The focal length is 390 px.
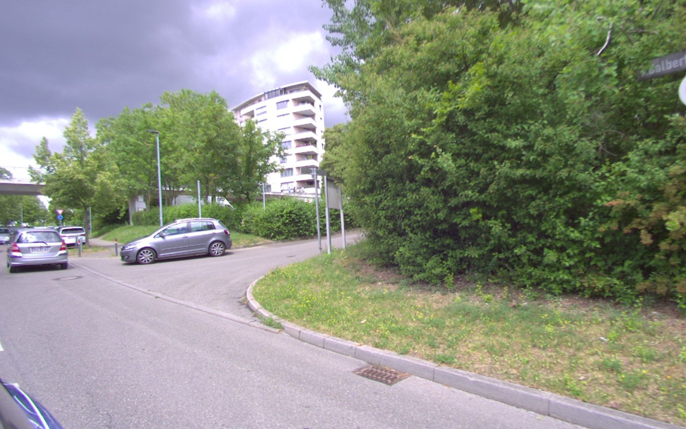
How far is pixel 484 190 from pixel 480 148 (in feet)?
1.92

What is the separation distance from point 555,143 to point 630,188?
0.99 m

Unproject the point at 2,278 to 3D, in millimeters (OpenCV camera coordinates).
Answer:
(-11194, 2063, 13010)

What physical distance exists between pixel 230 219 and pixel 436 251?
17931mm

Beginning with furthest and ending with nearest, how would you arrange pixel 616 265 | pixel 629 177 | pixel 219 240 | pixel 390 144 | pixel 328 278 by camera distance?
pixel 219 240 > pixel 328 278 > pixel 390 144 > pixel 616 265 > pixel 629 177

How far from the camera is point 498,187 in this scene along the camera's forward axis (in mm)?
5290

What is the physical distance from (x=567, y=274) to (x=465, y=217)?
158 centimetres

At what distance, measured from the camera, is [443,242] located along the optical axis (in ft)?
21.5

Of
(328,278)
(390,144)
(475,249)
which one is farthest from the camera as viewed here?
(328,278)

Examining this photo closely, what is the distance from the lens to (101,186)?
2227 centimetres

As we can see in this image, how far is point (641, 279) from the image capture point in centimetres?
472

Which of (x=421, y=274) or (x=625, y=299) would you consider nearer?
(x=625, y=299)

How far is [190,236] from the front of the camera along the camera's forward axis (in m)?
15.6

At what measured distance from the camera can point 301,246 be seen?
19034 millimetres

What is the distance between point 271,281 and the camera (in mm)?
9027

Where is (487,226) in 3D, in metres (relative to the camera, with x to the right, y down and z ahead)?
(2.15, 0.18, 5.79)

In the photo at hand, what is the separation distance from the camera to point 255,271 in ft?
39.3

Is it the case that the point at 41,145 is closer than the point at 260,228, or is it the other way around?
the point at 260,228

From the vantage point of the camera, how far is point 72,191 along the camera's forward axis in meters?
22.2

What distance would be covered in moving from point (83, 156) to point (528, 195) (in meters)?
26.7

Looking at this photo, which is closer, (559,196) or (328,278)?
(559,196)

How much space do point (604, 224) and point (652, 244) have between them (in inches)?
26.1

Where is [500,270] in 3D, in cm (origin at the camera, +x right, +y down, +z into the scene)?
(244, 84, 599)
